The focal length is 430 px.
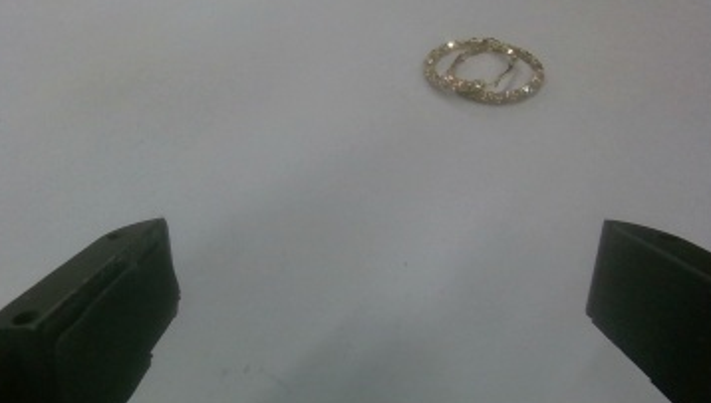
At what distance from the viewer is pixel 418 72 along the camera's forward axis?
0.215 metres

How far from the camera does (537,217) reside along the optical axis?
0.532 feet

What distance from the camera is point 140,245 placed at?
2.92 inches

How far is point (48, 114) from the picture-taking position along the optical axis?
225 mm

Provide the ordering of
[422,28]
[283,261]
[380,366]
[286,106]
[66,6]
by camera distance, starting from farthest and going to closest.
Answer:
[66,6], [422,28], [286,106], [283,261], [380,366]

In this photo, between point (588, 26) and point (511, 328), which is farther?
point (588, 26)

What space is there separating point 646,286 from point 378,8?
21.7 centimetres

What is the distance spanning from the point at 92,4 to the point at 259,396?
296 millimetres

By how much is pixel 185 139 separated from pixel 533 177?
0.155 metres

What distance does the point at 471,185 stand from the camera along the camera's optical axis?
17.3cm

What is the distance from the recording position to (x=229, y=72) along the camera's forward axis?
0.757 ft

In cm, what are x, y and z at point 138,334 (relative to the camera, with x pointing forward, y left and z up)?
(7.1, 3.7, -2.3)

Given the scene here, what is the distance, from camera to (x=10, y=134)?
21.8cm

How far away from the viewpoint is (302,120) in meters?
0.203

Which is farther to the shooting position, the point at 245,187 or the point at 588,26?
the point at 588,26

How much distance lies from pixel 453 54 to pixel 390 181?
0.086 meters

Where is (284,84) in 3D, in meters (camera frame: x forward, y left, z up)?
(0.220, 0.036, 0.060)

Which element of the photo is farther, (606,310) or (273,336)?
(273,336)

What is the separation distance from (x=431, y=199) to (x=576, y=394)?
7.9 centimetres

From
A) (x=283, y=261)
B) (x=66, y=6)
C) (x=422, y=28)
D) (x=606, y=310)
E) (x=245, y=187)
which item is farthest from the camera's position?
(x=66, y=6)

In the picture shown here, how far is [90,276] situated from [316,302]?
0.308 ft

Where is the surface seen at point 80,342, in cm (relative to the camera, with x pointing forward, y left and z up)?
(5.7, 3.8, -1.9)

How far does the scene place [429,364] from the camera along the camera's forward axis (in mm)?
134
